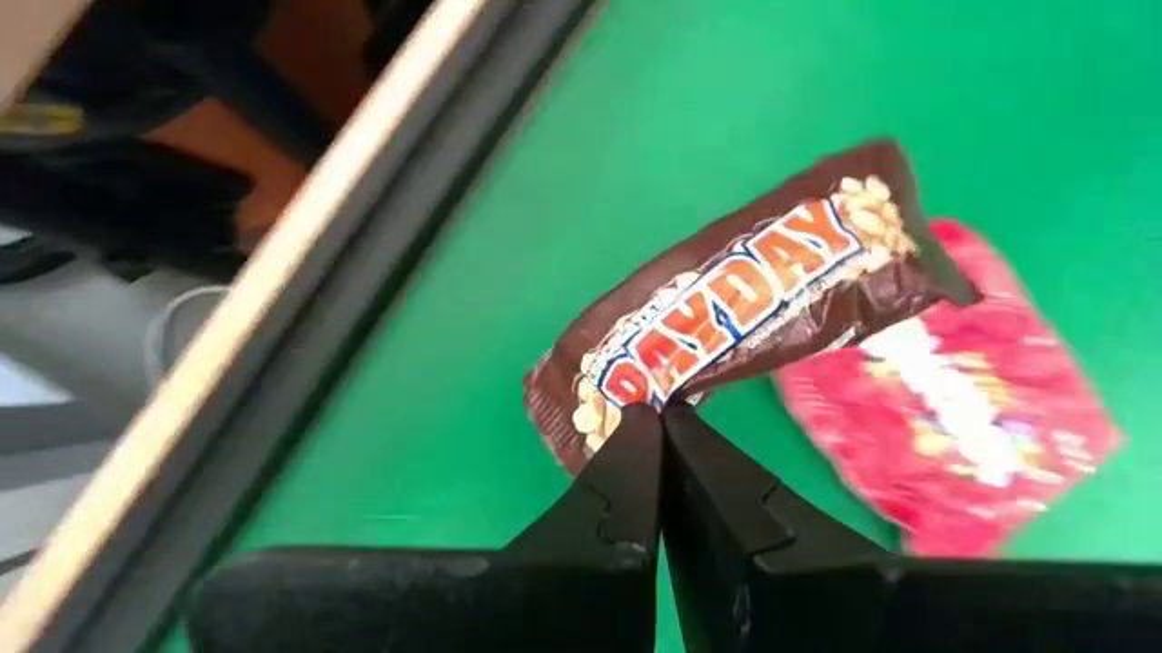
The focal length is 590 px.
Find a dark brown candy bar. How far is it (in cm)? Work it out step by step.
Location: (821, 263)
Opposite edges: (525, 391), (922, 219)
Apparent size = √((922 - 525)² + (391 - 219)²) = 433 px
Real size ≈ 8.4 cm
Depth = focal length × real size / apparent size = 590 × 8.4 / 433 = 11.4 cm
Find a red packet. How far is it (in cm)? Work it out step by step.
Location: (954, 418)
Opposite edges: (849, 484), (1045, 321)
Apparent size = √((1045 - 849)² + (484 - 321)²) = 255 px
Real size ≈ 7.4 cm
Depth = focal length × real size / apparent size = 590 × 7.4 / 255 = 17.1 cm
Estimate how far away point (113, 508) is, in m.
0.138
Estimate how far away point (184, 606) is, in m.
0.036
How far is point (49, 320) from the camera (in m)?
0.865
